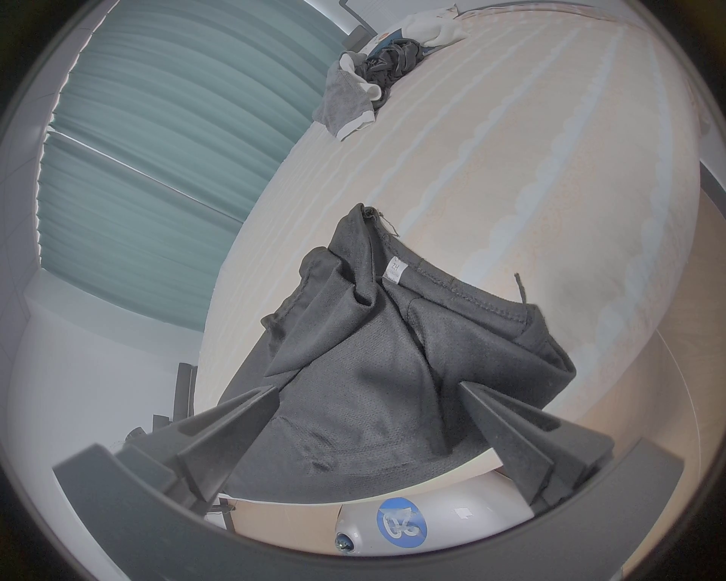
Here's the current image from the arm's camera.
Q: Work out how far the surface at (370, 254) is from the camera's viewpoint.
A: Estimated at 157 mm.
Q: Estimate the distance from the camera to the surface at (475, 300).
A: Around 99 mm.
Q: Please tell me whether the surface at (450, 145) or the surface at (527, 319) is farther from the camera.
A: I think the surface at (450, 145).
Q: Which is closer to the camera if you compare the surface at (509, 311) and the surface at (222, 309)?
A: The surface at (509, 311) is nearer the lens.
